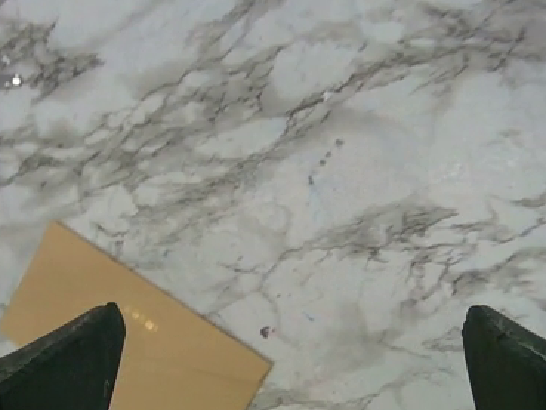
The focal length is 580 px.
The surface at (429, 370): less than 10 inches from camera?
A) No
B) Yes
A) No

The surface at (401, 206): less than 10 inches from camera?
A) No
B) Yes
A) No

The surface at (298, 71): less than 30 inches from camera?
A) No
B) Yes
B) Yes

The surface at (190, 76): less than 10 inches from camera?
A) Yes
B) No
B) No

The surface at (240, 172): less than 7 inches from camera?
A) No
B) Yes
A) No

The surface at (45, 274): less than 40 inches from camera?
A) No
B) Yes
B) Yes

